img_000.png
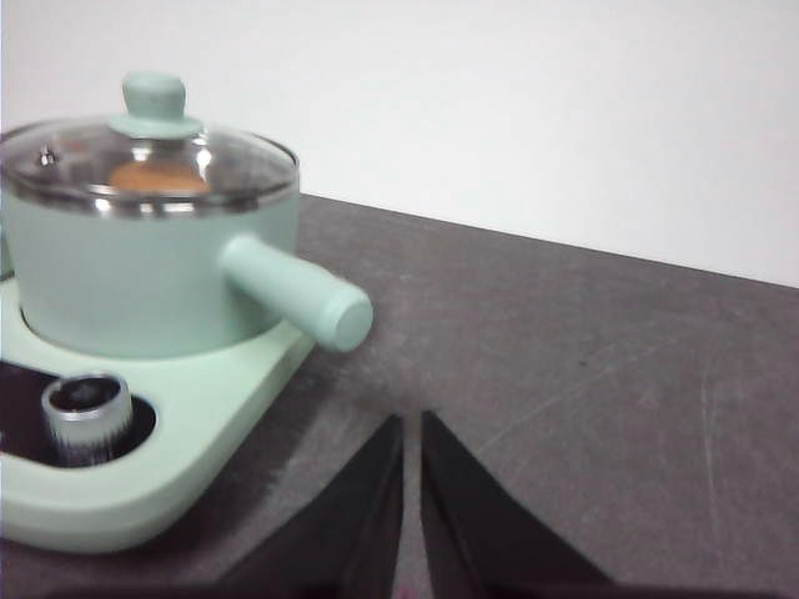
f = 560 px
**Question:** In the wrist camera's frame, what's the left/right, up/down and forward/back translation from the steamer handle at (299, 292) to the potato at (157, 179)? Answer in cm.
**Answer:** left by 7.0, up by 5.5, forward by 1.5

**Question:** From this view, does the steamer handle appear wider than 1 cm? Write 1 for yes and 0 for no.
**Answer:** 1

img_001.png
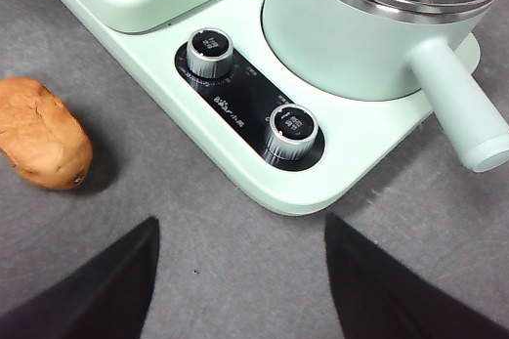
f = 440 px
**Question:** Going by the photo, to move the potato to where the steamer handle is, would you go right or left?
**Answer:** right

